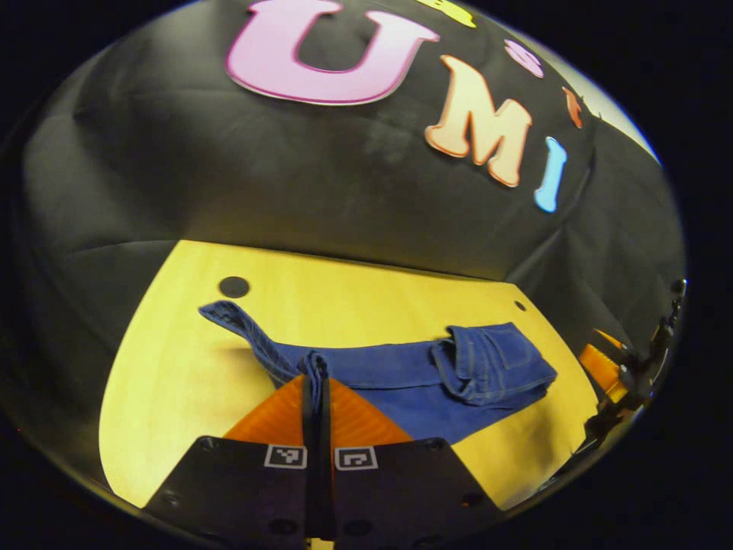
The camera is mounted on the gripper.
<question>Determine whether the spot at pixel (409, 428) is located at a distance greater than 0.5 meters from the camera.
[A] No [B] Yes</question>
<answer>[A] No</answer>
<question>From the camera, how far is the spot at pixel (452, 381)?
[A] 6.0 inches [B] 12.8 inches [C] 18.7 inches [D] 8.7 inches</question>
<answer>[B] 12.8 inches</answer>
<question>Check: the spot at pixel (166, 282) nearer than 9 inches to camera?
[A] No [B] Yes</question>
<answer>[A] No</answer>
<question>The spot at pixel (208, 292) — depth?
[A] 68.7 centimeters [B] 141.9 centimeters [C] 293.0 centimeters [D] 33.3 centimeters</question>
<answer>[D] 33.3 centimeters</answer>
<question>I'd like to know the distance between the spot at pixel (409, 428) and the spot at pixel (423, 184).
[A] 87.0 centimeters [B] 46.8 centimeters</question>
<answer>[B] 46.8 centimeters</answer>
